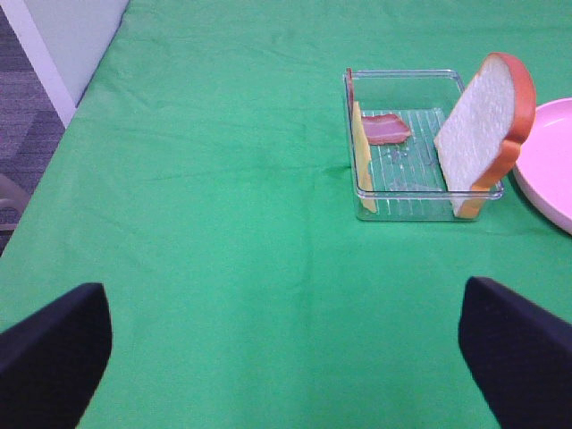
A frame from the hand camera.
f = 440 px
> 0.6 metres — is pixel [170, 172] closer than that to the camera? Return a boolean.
true
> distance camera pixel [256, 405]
0.334 metres
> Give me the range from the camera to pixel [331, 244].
0.425 metres
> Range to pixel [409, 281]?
0.398 metres
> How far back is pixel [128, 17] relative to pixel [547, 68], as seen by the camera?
0.105 metres
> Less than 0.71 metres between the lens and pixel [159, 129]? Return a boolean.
true
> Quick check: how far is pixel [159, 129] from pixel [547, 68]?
0.516 metres
